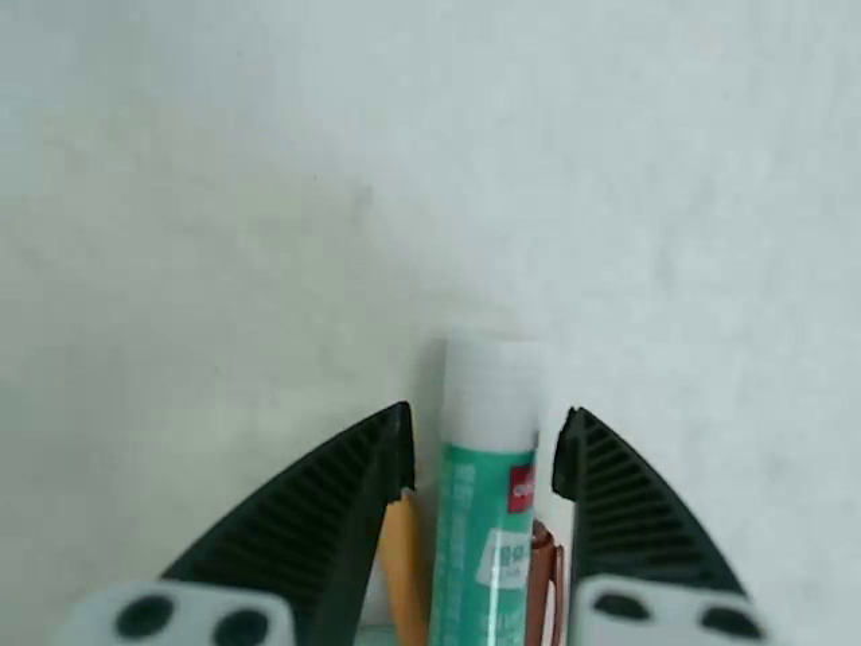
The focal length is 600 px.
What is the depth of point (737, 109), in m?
0.146
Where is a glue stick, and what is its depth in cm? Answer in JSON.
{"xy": [489, 512], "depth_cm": 12.5}
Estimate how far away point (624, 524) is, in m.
0.095
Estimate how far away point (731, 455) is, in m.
0.160
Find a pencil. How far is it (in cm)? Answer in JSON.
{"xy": [402, 567], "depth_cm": 14.4}
